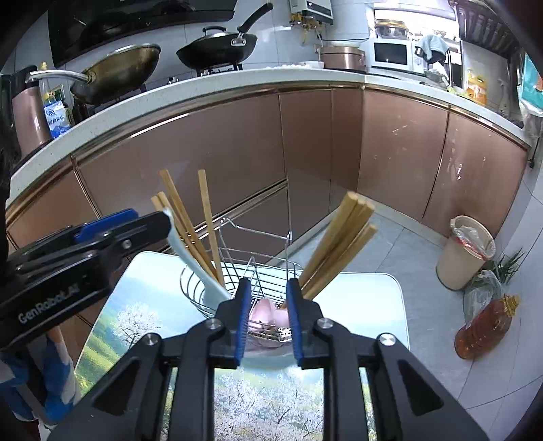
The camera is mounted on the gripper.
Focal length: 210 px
Which object lies further away from the lens, the surface at column 292, row 102 or the surface at column 314, row 247?
The surface at column 314, row 247.
Camera-to-surface at column 248, row 219 range?
~68.8 cm.
So how far is the surface at column 331, row 101 from the surface at column 292, row 102?
~23.9 cm.
